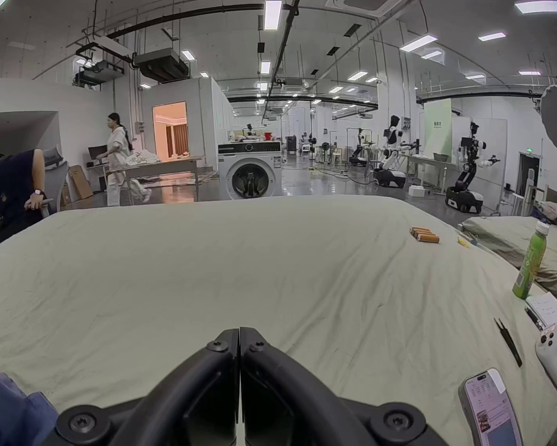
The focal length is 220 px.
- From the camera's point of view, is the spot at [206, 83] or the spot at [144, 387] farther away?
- the spot at [206, 83]
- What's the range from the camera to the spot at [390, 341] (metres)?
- ~0.27 metres
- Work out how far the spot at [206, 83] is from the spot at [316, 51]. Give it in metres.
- ~4.65 metres
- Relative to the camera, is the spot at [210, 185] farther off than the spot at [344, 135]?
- no
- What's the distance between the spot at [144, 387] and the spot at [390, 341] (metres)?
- ~0.34 metres
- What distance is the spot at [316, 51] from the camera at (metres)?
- ~7.02 metres
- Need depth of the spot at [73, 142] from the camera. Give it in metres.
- ~3.64 metres
